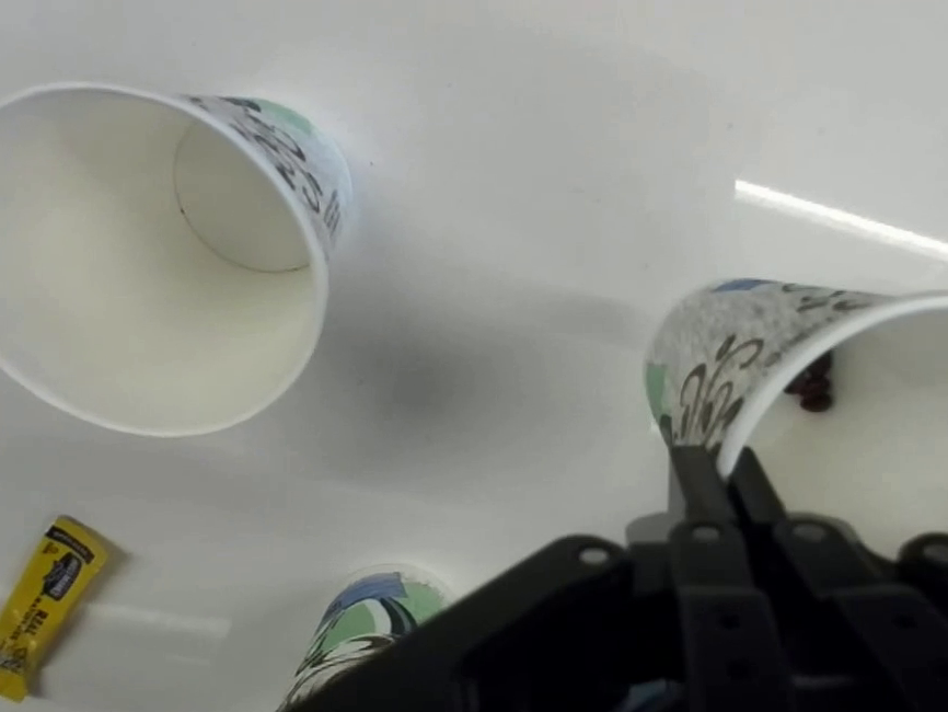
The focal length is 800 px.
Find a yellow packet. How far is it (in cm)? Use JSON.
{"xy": [68, 560], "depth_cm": 35.6}
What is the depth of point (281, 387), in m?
0.206
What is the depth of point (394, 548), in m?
0.369
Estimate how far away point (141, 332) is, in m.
0.241
